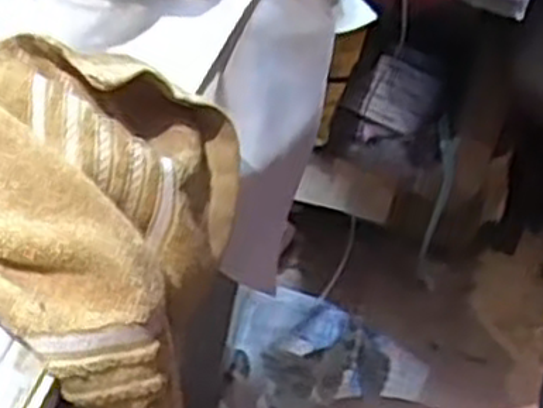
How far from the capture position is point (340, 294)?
4.806 feet

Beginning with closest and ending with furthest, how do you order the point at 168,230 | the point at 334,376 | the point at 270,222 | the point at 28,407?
the point at 28,407 → the point at 168,230 → the point at 270,222 → the point at 334,376

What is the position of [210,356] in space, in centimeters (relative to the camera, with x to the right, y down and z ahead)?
(-7.6, 18.6, 121.7)

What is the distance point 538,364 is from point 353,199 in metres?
0.351

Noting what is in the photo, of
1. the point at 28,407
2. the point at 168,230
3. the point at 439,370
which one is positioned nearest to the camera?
the point at 28,407

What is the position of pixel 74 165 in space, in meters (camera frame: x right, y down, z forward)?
(-0.094, -0.018, 0.456)

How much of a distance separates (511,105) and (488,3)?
0.320 metres

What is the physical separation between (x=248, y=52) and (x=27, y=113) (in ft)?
0.568

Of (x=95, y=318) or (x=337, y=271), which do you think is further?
(x=337, y=271)

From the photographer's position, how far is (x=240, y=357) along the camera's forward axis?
1243 mm

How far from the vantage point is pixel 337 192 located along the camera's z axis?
1.339 meters

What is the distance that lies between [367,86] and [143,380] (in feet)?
3.217

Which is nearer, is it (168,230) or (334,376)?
(168,230)

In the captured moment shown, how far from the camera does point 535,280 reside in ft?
5.076

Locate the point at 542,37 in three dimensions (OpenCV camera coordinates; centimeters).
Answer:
(34.4, -21.7, 131.9)

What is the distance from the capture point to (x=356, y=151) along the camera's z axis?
1.392 m

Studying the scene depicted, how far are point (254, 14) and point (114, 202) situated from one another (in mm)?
192

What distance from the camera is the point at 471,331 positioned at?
1.480 metres

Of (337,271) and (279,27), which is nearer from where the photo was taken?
(279,27)

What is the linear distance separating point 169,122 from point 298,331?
0.907 meters

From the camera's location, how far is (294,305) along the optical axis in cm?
139.6

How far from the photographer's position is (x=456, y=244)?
5.017 feet

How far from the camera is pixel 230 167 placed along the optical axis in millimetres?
535
